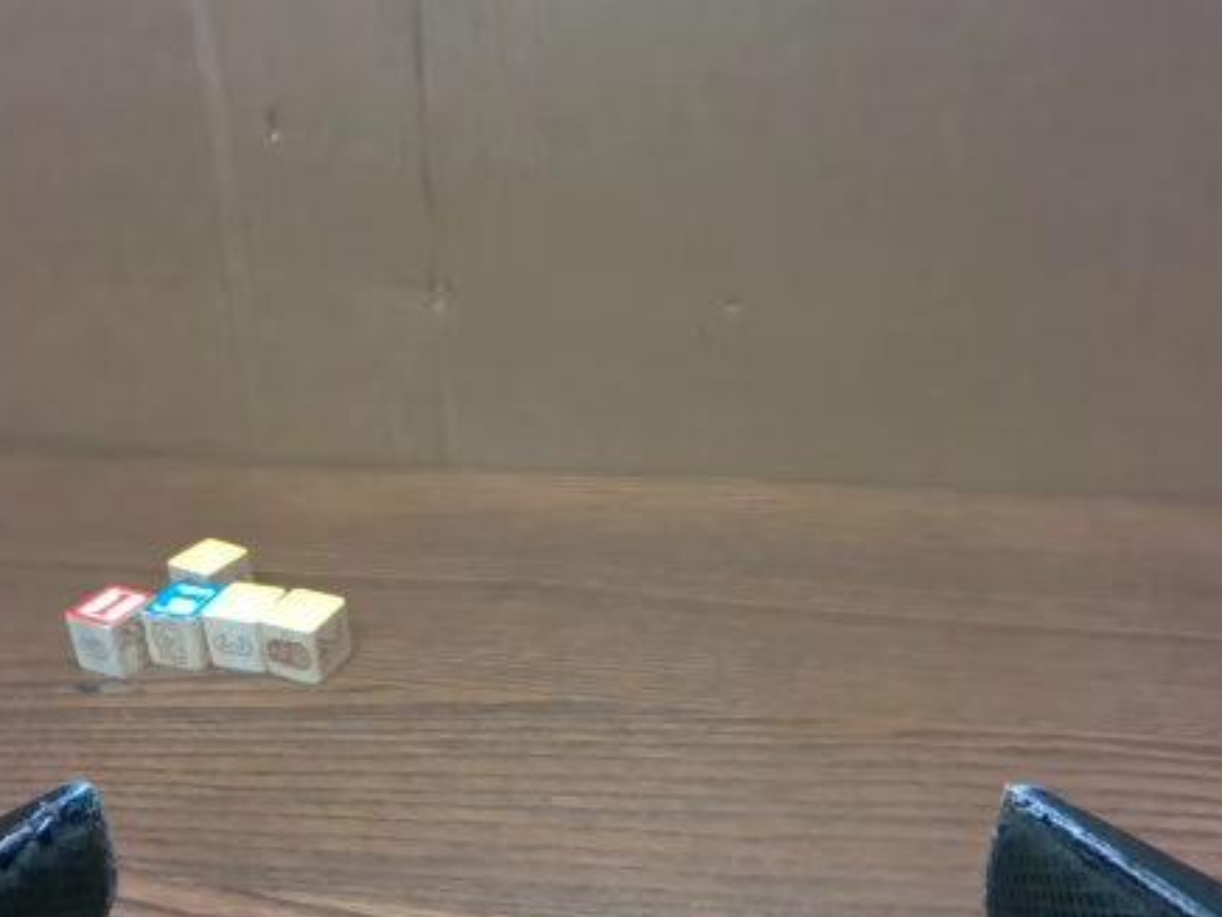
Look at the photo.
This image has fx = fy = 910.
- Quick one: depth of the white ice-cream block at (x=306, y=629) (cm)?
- 41.5 cm
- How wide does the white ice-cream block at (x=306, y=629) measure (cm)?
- 4.0 cm
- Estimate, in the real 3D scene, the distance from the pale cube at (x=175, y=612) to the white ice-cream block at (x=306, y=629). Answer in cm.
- 6.7 cm
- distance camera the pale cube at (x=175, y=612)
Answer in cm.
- 42.8 cm
